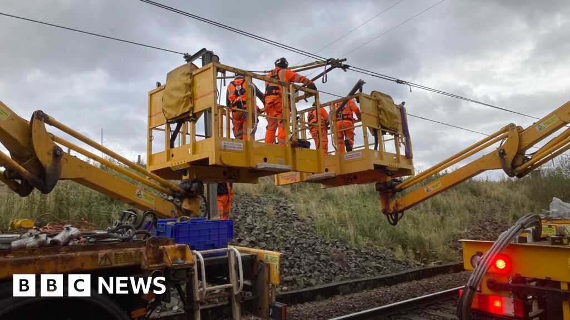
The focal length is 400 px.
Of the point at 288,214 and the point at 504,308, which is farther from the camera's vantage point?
the point at 288,214

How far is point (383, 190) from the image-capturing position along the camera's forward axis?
7934 millimetres

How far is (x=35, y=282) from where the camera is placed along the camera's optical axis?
2.83 m

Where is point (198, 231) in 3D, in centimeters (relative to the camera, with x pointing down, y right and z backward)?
(84, -102, -465)

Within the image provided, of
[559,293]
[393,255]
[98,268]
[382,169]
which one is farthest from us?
[393,255]

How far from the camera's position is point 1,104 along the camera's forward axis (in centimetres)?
434

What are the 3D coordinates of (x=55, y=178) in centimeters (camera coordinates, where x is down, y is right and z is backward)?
(22, -280, -483)

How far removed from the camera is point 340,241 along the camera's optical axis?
11.0 m

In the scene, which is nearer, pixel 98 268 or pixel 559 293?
pixel 98 268

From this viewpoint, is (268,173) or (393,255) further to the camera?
(393,255)

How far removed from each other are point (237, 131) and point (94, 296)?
5.26 m

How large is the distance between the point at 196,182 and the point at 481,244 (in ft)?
13.5

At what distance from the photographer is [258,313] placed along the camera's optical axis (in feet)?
14.9

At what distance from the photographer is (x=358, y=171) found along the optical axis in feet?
24.3

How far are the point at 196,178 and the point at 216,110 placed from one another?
1326 millimetres

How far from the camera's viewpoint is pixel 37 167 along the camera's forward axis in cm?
482

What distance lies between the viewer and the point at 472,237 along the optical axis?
14.7 m

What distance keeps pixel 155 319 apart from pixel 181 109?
10.1ft

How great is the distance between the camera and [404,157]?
8.36 m

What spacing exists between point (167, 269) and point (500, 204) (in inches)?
796

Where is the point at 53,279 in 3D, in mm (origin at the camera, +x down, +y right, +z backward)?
(887, -1711, -2928)

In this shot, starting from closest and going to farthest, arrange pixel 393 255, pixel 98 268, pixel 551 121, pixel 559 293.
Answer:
pixel 98 268, pixel 559 293, pixel 551 121, pixel 393 255

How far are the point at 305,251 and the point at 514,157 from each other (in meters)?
5.18
